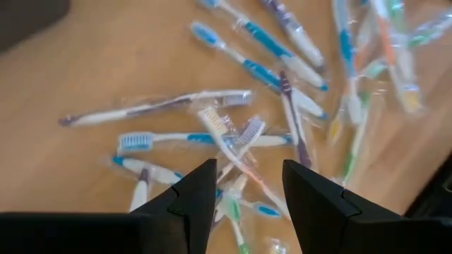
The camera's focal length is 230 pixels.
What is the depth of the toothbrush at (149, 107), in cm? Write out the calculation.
Physical span ≈ 18.6 cm
Opposite edges: (59, 119), (251, 95)
Span in the image = sqrt((251 - 59)^2 + (119 - 95)^2) = 193 px
Distance = focal length * physical span / span in the image = 230 * 18.6 / 193 = 22.2 cm
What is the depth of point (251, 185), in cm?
25.5
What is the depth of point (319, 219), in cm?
7.1
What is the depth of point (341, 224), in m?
0.060
